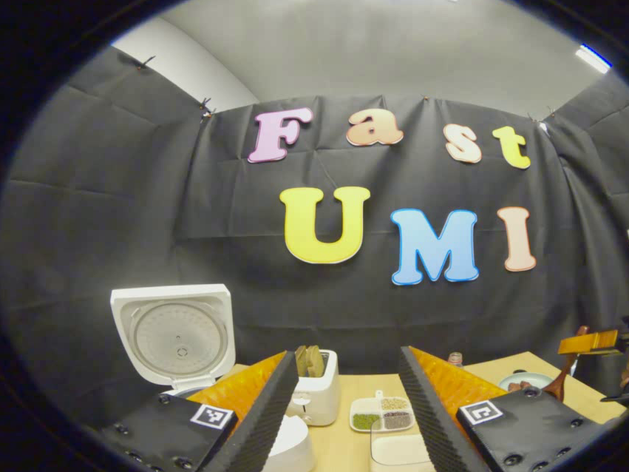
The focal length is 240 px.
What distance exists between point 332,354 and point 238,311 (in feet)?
1.52

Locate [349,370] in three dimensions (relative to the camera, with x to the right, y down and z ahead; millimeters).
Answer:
(128, 609, 795)

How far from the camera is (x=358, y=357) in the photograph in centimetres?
79.7

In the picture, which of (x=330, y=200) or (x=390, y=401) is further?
(x=330, y=200)

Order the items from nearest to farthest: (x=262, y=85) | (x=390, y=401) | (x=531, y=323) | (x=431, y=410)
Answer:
(x=431, y=410) < (x=390, y=401) < (x=531, y=323) < (x=262, y=85)

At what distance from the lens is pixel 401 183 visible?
87.4cm

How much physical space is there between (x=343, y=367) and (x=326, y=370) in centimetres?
36.7

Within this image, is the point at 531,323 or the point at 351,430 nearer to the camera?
the point at 351,430

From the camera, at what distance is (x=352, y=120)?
968mm

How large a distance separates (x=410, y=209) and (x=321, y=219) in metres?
0.35

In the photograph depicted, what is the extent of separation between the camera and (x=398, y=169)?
887 millimetres

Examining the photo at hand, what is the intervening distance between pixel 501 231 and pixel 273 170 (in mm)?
1013

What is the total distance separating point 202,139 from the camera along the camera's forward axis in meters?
1.08

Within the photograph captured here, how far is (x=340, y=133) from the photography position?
971 millimetres

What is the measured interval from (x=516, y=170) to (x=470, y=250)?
0.52m

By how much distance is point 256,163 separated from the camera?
100.6cm

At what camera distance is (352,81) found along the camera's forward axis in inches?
77.01

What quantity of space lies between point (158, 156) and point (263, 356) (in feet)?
3.63

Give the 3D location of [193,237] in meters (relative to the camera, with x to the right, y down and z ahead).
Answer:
(-0.551, 0.001, 0.970)

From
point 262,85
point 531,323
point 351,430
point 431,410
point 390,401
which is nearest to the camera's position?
point 431,410

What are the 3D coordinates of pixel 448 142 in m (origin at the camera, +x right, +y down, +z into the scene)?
(0.576, -0.490, 0.852)

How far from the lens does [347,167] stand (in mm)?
936
